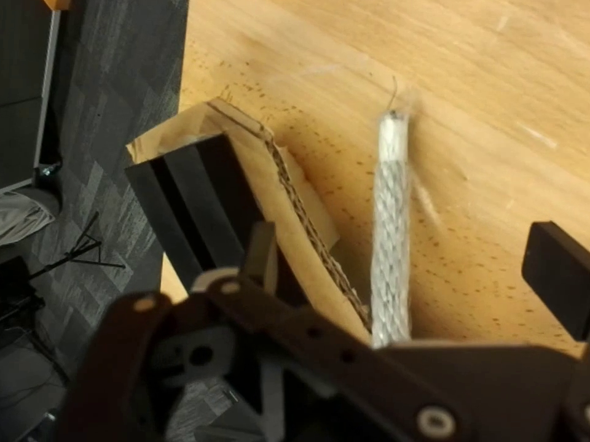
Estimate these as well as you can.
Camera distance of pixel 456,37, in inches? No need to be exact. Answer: Approximately 7 in
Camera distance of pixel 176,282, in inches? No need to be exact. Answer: Approximately 16 in
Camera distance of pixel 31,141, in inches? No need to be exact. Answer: Approximately 82 in
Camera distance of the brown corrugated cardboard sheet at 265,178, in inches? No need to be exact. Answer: Approximately 8 in
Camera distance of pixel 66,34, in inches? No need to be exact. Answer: Approximately 69 in
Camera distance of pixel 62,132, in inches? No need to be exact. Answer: Approximately 81 in
